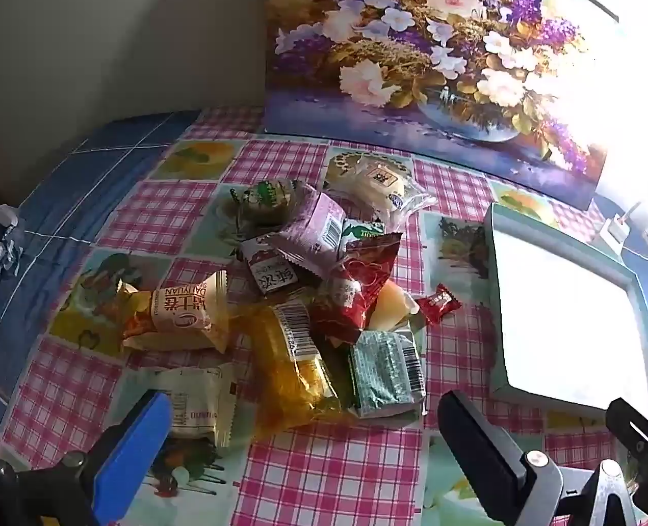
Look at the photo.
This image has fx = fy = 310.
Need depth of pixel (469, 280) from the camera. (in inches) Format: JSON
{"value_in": 11.7}
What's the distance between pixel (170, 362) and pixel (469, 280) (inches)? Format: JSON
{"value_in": 11.5}
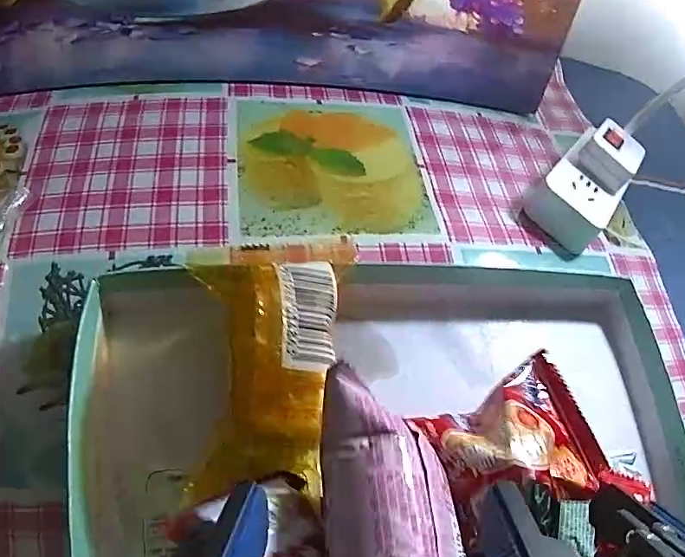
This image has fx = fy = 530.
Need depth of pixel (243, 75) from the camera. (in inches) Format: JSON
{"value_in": 13.5}
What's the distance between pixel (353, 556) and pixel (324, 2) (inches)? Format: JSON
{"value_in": 12.5}
